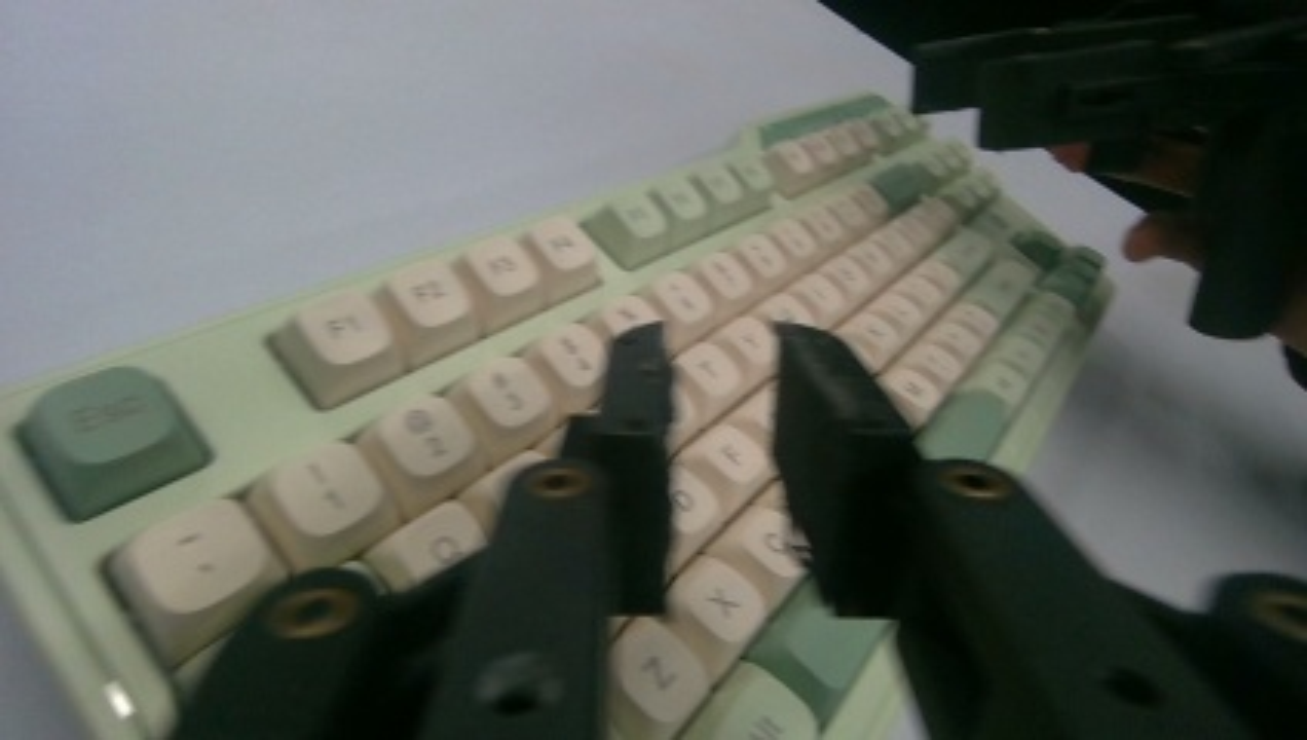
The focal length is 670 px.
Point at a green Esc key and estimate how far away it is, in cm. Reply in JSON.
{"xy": [106, 433], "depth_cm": 9.7}
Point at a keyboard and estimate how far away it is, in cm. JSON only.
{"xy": [278, 445], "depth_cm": 11.5}
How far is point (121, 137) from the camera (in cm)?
18.9
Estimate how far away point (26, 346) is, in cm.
14.1
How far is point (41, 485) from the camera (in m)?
0.10
